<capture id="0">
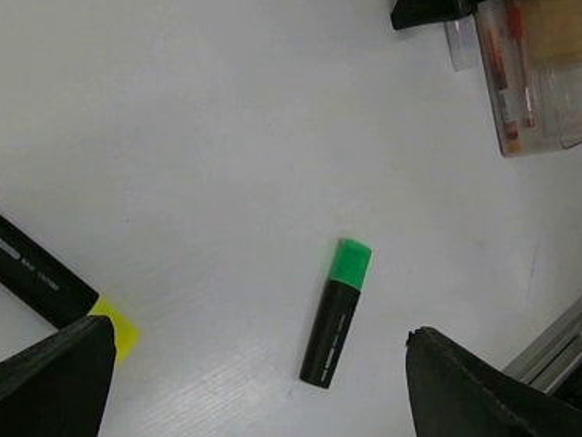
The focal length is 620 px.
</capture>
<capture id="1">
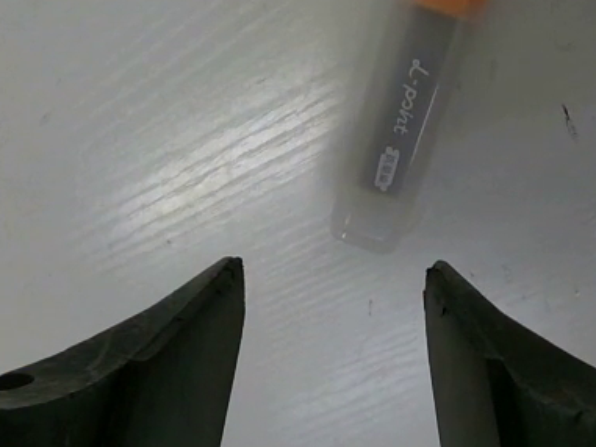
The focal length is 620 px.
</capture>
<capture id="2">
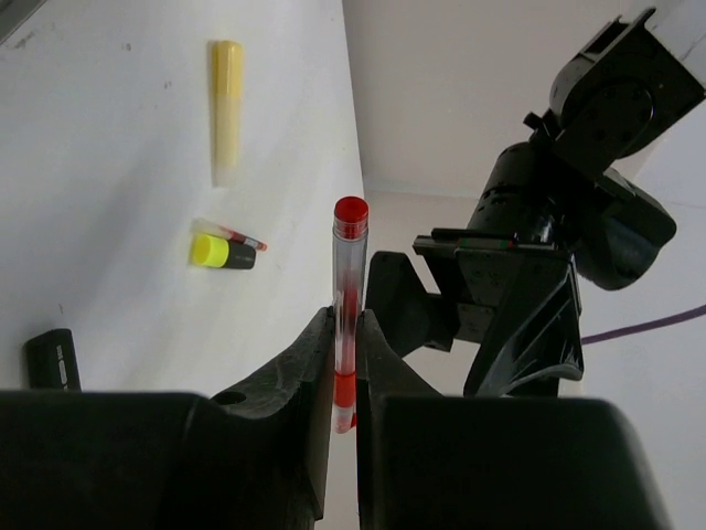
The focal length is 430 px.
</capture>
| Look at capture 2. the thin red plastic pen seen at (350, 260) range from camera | 120mm |
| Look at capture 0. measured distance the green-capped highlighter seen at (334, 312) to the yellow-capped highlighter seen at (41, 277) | 198mm |
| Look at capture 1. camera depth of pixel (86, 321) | 232mm |
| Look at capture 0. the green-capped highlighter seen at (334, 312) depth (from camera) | 419mm |
